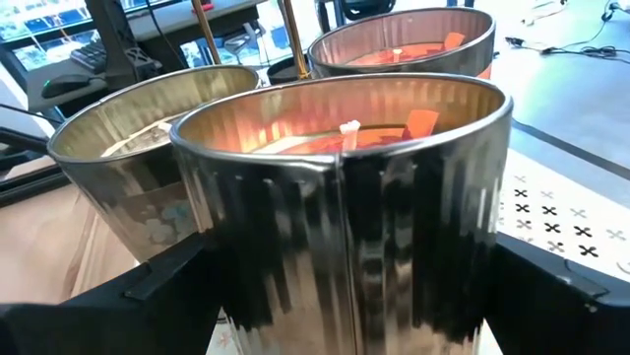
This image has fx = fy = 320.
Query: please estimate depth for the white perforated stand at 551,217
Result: 14.7 centimetres
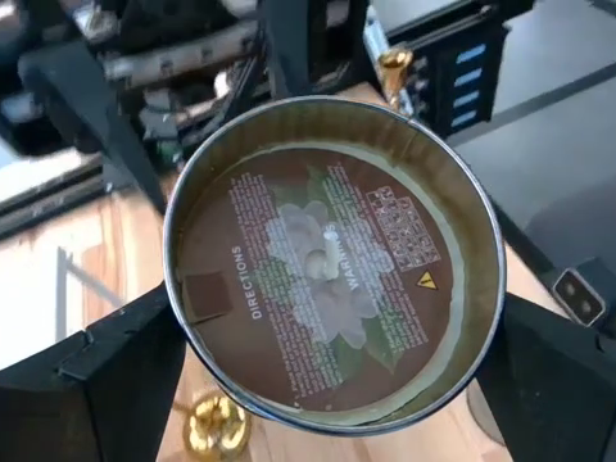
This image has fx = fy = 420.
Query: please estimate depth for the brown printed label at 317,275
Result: 10.1 centimetres
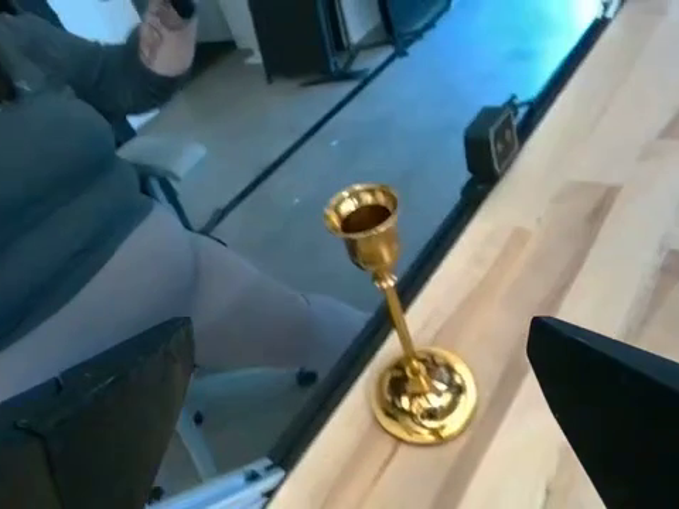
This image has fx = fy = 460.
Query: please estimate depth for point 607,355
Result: 8.4 centimetres
